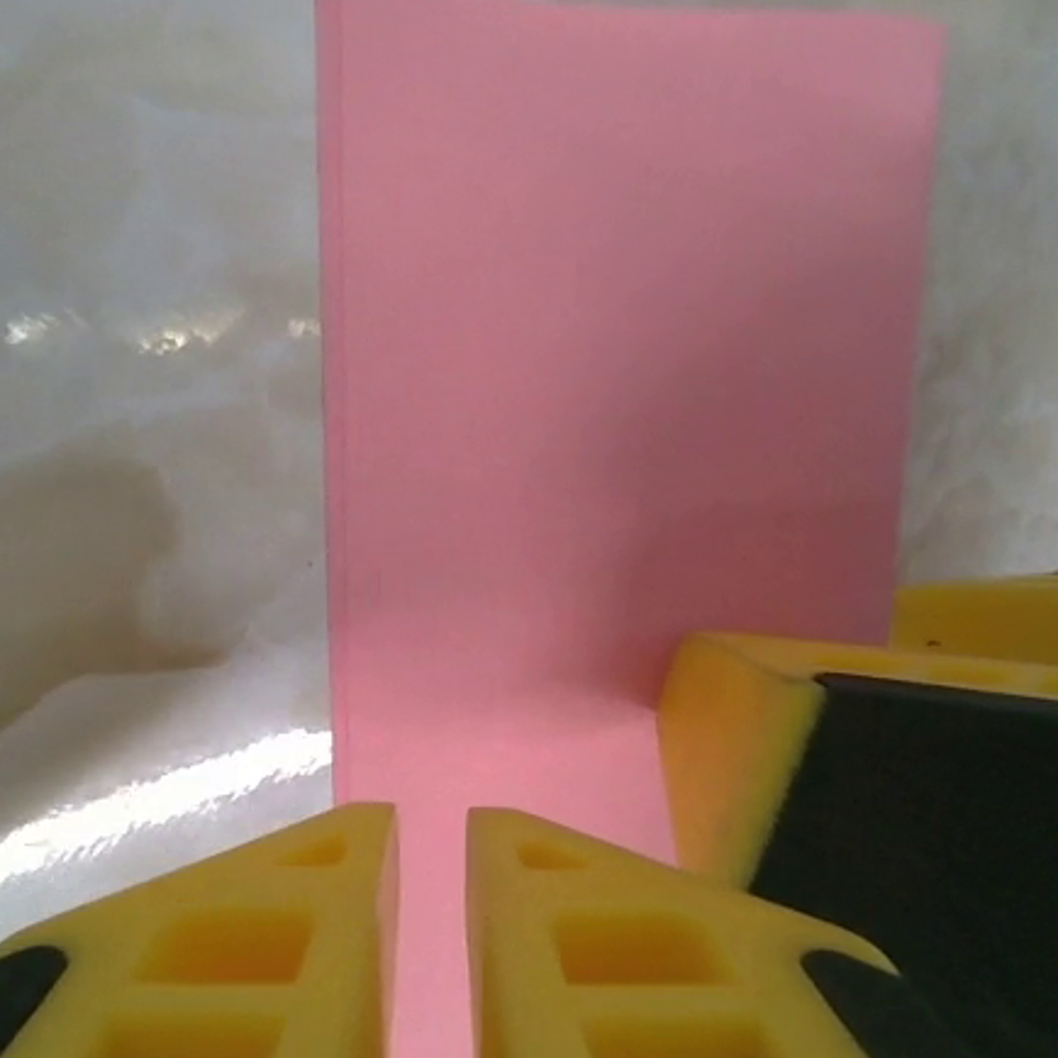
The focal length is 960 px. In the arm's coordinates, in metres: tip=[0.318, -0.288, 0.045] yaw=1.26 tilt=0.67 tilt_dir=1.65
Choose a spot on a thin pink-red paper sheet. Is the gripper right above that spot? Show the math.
Thin pink-red paper sheet: pixel (625, 235)
Where the gripper would land: (297, 742)
Offset right in the picture ≈ 0.049 m
Offset up in the picture ≈ 0.061 m
Picture right, in the arm's axes = (cos(yaw), sin(yaw)) = (cos(1.26), sin(1.26)) = (0.306, 0.952)
Picture up, in the arm's axes = (-sin(yaw), cos(yaw)) = (-0.952, 0.306)
Move = offset right × picture right + offset up × picture up = 0.049 × (0.306, 0.952) + 0.061 × (-0.952, 0.306) = (-0.043, 0.065) m
Goal = tip + move = (0.318, -0.288) + (-0.043, 0.065) = (0.275, -0.223) m
Distance to move = √((-0.043)² + 0.065²) = 0.078 m
Lined up (within 0.02 m)? 0.078 ≥ 0.02, so no
